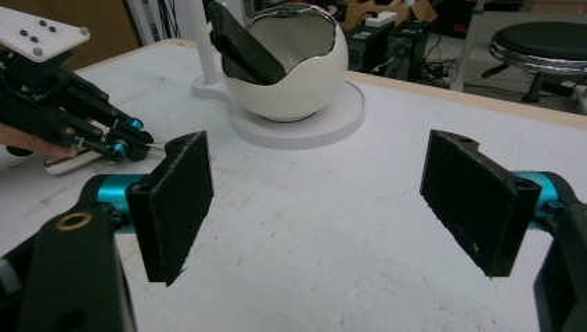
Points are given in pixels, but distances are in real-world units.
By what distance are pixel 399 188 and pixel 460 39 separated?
2578 millimetres

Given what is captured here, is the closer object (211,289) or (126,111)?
(211,289)

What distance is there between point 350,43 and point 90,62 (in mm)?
1528

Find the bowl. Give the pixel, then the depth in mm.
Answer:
(291,76), 269 mm

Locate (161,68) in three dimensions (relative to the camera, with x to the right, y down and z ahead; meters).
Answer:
(-0.233, -0.172, 0.529)

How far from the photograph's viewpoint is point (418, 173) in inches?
10.80

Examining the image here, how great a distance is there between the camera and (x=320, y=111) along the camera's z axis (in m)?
0.345

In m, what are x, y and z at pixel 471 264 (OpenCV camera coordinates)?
(0.120, 0.067, 0.201)

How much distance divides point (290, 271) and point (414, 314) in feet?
0.267

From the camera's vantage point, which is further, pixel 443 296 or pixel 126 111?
pixel 126 111

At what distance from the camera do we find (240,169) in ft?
0.972

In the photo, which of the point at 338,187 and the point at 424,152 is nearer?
the point at 338,187

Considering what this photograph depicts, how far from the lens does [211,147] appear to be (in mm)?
329

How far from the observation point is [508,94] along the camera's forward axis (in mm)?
1627

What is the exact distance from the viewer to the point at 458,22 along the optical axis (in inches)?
90.84

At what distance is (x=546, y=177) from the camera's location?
8.2 cm

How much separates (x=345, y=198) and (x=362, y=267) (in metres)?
0.066

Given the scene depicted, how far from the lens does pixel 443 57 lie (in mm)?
1980
